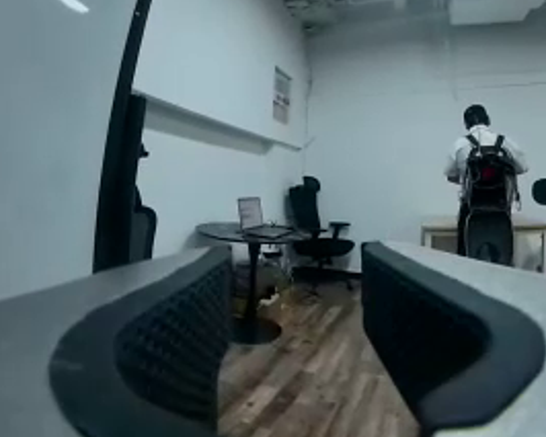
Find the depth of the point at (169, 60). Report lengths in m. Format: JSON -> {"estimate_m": 1.694}
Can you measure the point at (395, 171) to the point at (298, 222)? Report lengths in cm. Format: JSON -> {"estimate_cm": 124.0}
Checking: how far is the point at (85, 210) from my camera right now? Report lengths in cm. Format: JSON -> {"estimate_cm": 28.0}
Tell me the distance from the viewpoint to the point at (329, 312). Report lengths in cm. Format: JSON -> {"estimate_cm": 277.3}
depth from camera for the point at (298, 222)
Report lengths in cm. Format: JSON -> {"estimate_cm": 360.5}
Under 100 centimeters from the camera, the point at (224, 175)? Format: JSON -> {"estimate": false}
